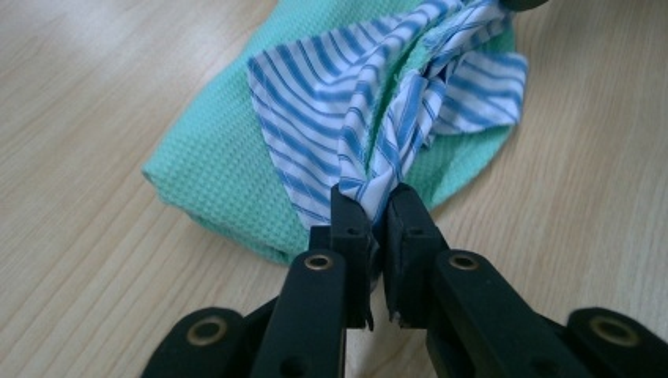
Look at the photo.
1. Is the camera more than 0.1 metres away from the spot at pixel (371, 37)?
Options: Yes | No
Yes
